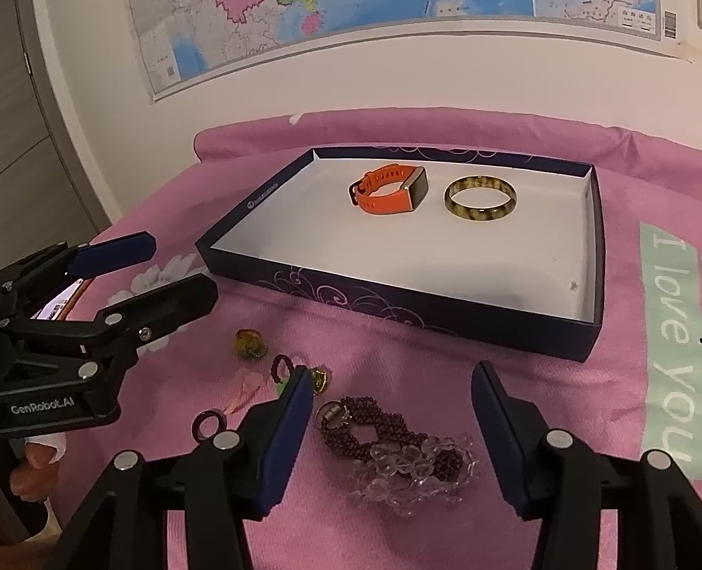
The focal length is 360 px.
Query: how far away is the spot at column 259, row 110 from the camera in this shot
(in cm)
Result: Roughly 52.9 cm
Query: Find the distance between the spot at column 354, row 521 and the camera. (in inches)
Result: Roughly 5.2 in
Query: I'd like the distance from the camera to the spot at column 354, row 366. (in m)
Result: Roughly 0.197 m
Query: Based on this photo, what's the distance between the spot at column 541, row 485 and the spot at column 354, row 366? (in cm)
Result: Roughly 14.3 cm
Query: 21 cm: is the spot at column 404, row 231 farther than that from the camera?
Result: Yes
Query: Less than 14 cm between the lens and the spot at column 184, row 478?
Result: Yes
